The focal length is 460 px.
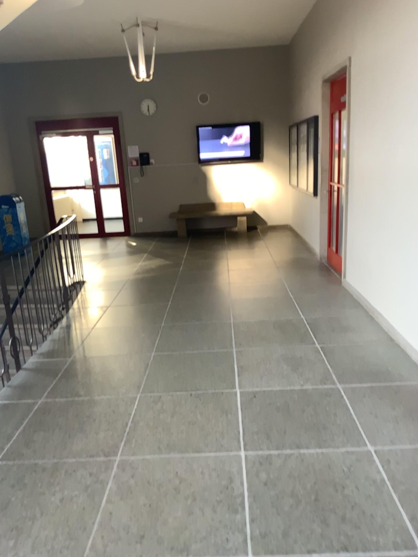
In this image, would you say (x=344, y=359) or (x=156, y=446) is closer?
(x=156, y=446)

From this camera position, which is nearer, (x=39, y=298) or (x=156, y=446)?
(x=156, y=446)

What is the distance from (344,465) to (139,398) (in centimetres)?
142

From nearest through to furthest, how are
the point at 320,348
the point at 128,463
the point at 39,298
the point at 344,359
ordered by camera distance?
the point at 128,463 < the point at 344,359 < the point at 320,348 < the point at 39,298

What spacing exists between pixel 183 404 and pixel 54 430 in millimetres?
813

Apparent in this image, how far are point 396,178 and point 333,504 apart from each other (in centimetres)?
258

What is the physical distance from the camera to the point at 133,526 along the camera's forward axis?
2066mm

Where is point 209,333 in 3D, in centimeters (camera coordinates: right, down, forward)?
(-1, 52, 423)

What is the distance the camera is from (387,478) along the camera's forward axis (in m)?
2.26

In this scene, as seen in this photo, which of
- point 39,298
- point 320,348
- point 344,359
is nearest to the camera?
point 344,359

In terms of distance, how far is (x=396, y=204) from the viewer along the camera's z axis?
12.2 feet

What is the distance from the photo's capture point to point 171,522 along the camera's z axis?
6.82 feet

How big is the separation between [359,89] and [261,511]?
3.90m

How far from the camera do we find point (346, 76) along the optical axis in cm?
481

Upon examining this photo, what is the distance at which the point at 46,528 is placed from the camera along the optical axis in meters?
2.09

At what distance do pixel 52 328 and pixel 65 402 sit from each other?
54.0 inches

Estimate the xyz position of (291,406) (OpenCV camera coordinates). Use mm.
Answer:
(522, 830, 2938)

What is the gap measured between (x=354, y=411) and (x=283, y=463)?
684 mm

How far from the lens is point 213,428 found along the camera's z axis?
2.76m

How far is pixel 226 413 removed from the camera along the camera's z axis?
2916 millimetres

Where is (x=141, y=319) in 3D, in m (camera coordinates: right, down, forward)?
(-0.69, 0.43, 4.63)

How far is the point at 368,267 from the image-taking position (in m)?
4.45
